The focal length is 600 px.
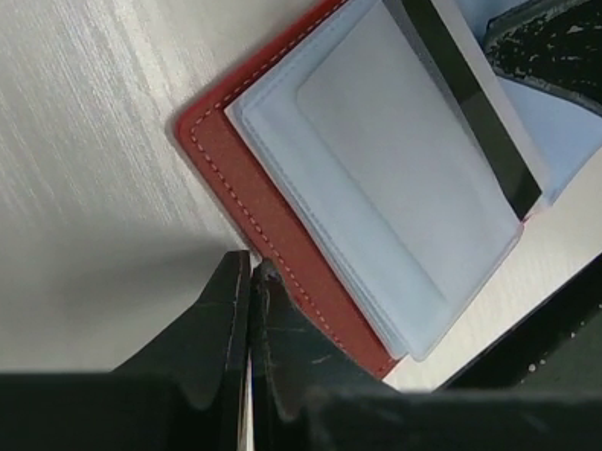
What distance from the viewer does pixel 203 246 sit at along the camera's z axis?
14.7cm

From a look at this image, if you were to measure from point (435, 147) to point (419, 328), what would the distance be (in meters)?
0.055

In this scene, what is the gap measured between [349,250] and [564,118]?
96 mm

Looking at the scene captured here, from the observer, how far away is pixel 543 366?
0.776ft

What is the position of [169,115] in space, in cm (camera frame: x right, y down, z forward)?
(-3.0, -2.5, 13.4)

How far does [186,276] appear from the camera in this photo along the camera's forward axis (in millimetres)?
146

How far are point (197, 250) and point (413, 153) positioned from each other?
0.067 m

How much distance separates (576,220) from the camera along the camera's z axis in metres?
0.231

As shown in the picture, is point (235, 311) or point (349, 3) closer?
point (235, 311)

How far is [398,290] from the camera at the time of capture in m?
0.178

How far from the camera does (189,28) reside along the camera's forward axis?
5.17 inches

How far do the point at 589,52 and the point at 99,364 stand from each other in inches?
5.61

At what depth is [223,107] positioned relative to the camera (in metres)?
0.140

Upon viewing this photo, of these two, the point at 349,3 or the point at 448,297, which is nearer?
the point at 349,3

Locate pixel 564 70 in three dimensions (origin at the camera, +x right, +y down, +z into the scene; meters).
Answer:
(0.069, -0.041, 0.160)

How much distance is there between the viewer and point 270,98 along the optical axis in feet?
0.473

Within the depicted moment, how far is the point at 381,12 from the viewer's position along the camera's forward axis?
0.513 feet

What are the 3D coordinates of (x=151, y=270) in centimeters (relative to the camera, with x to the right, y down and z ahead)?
(-3.6, 1.1, 14.1)

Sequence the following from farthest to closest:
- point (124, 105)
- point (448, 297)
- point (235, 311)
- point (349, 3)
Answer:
point (448, 297), point (349, 3), point (124, 105), point (235, 311)

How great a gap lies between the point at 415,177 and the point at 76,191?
94 mm

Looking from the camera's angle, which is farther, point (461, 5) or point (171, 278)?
point (461, 5)

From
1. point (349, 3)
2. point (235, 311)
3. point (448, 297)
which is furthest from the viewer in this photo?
point (448, 297)

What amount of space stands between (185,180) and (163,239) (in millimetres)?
15
